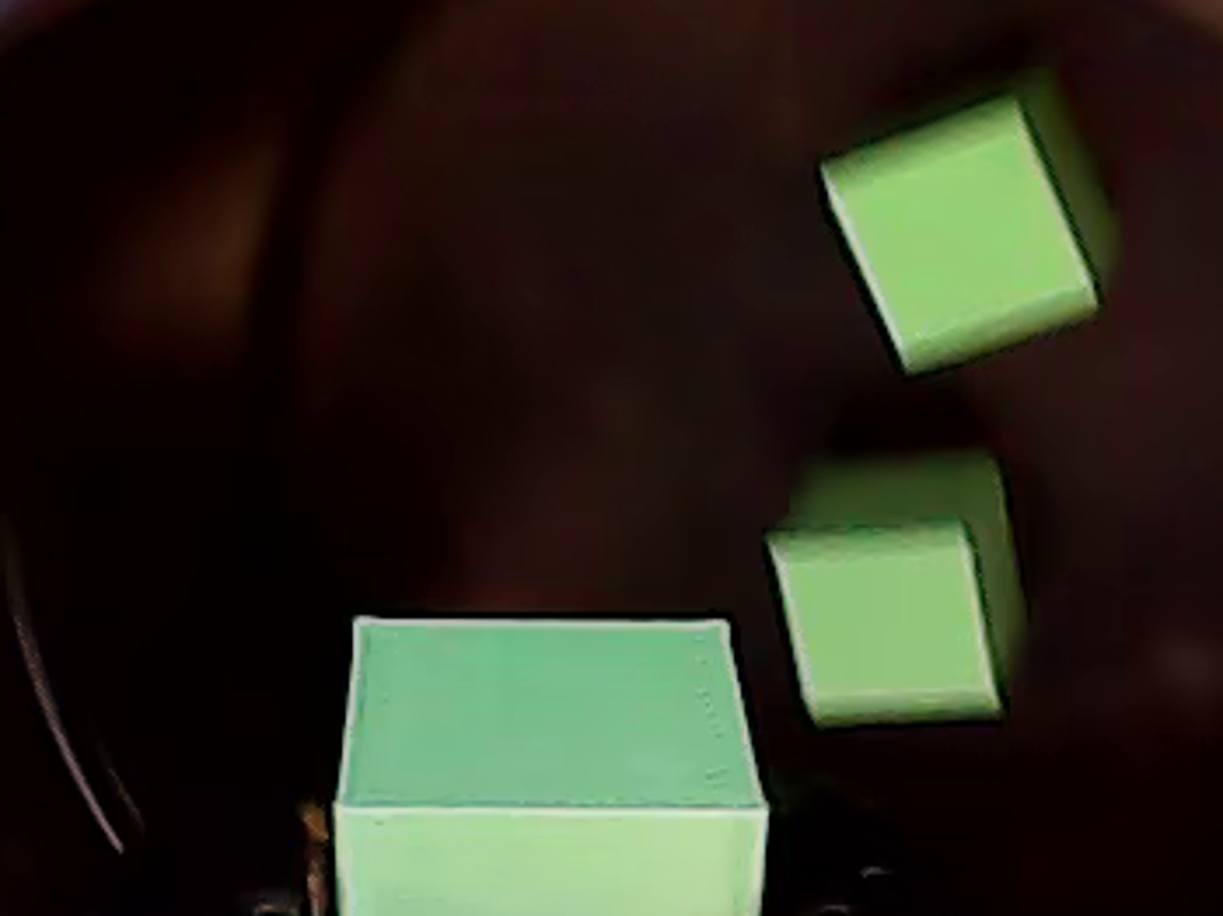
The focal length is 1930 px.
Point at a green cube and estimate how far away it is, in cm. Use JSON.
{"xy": [896, 571], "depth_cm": 21.0}
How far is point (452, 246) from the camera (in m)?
0.24
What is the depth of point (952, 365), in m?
0.23
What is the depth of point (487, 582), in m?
0.25
